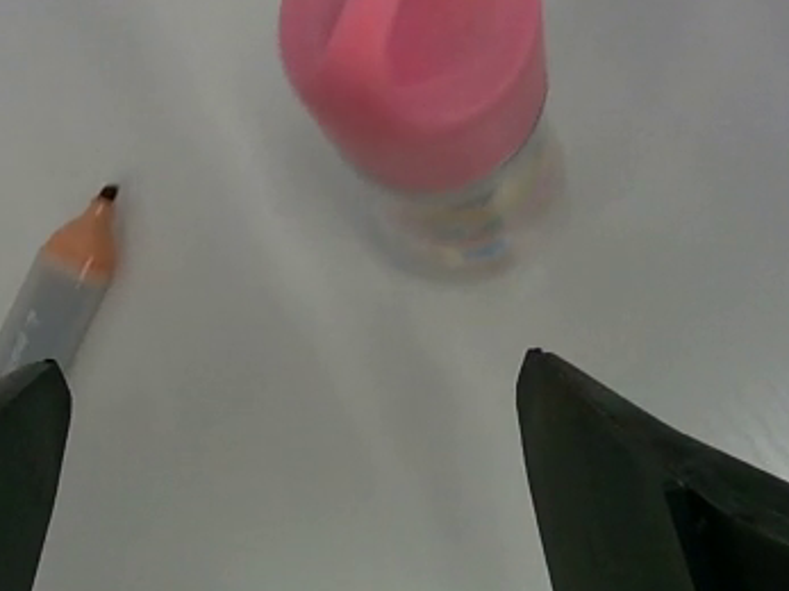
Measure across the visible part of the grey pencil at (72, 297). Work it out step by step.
Real size ≈ 2.3 cm
Edge pixels: (28, 275), (100, 311)
Size in the image = √((100 − 28)² + (311 − 275)²) = 80 px
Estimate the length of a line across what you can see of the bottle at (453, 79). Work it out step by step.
Real size ≈ 4.0 cm
Edge pixels: (299, 97), (547, 69)
Size in the image = √((547 − 299)² + (97 − 69)²) = 250 px
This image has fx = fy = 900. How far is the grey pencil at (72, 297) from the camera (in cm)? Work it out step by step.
Distance = focal length × real size / size in the image = 900 × 2.3 / 80 = 25.9 cm
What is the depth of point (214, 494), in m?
0.253
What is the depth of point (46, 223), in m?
0.284
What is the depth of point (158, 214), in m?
0.275
